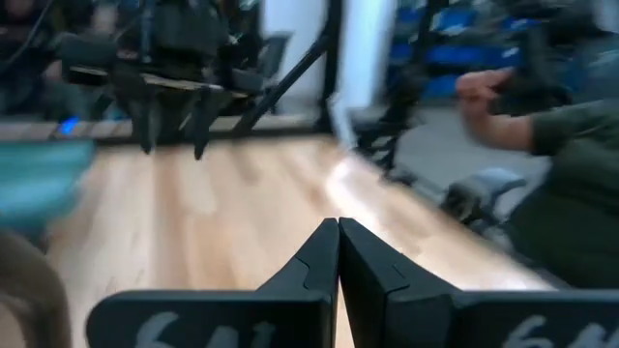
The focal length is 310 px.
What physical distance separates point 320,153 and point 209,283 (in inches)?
17.32

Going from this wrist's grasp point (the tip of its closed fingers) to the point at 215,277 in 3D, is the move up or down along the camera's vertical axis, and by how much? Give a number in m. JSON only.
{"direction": "down", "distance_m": 0.087}

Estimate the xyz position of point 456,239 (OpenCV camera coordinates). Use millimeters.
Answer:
(201, 85, 431)

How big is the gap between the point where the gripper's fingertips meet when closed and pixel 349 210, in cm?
38.0

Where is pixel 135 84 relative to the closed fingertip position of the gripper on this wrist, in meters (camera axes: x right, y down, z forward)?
(-0.174, -0.106, 0.180)

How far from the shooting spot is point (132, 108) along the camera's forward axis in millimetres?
297

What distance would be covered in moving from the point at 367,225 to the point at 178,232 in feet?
0.83

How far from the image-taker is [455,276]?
36.1 centimetres

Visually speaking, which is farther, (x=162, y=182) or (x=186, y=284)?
(x=162, y=182)

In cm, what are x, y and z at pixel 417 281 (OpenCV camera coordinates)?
(2.1, 2.1, 6.1)

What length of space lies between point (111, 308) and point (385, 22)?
183.12 inches

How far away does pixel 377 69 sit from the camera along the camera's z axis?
427.8 cm

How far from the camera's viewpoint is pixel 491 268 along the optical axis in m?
0.38

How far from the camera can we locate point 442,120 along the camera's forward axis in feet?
14.66

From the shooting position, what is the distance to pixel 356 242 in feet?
0.27

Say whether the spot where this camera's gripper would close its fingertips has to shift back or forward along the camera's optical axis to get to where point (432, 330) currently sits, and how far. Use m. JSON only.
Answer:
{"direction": "back", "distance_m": 0.067}

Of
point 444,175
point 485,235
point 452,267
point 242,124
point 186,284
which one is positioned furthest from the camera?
point 444,175

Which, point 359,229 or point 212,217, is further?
point 212,217

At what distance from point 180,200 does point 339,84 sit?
470 millimetres

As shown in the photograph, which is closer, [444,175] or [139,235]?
[139,235]

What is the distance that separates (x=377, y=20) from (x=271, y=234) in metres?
4.30

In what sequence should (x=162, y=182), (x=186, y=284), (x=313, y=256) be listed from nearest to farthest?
(x=313, y=256), (x=186, y=284), (x=162, y=182)

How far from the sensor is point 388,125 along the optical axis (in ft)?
2.84

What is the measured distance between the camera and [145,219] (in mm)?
418

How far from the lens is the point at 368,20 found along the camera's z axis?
3.99 meters

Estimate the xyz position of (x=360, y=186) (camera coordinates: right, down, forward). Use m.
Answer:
(0.088, 0.015, 0.567)

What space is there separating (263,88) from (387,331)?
345 millimetres
